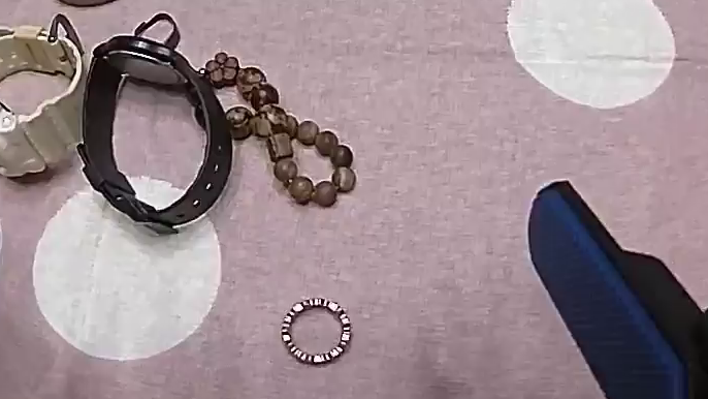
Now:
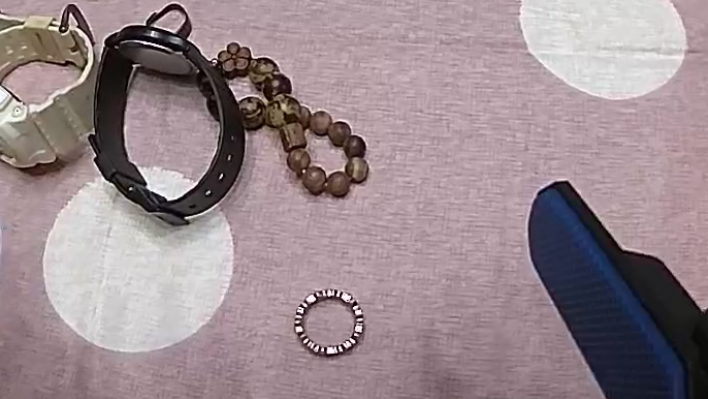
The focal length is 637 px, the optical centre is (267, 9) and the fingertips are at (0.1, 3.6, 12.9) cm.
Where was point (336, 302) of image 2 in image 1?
[322, 311]
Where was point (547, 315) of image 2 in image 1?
[535, 323]
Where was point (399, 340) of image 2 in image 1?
[386, 348]
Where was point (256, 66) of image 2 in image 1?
[244, 76]
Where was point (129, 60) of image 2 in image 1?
[118, 70]
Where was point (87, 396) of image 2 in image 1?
out of view
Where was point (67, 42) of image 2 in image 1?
[56, 52]
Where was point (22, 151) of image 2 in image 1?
[12, 160]
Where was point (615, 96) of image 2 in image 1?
[602, 105]
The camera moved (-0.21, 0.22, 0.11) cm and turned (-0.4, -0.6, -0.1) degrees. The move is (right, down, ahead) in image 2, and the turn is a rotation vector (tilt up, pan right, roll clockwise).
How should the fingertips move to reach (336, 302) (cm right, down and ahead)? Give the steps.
Match in image 1: (322, 311)
Lens distortion: too large to triangulate
Depth by eye ~ 18.9 cm
Right of the camera ~ 2.2 cm
Down from the camera ~ 9.4 cm
Offset = (right, down, depth) - fingertips = (2.2, 9.4, 18.9) - (0.1, 3.6, 12.9) = (2.1, 5.8, 6.0) cm
Is that point where the fingertips would close? no
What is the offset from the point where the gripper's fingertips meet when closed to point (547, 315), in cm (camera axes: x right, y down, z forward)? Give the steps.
Match in image 1: (535, 323)
Lens distortion: too large to triangulate
Depth by eye ~ 17.2 cm
Right of the camera ~ 9.0 cm
Down from the camera ~ 9.8 cm
Offset = (right, down, depth) - fingertips = (9.0, 9.8, 17.2) - (0.1, 3.6, 12.9) = (8.9, 6.2, 4.3) cm
Is that point where the fingertips would close? no
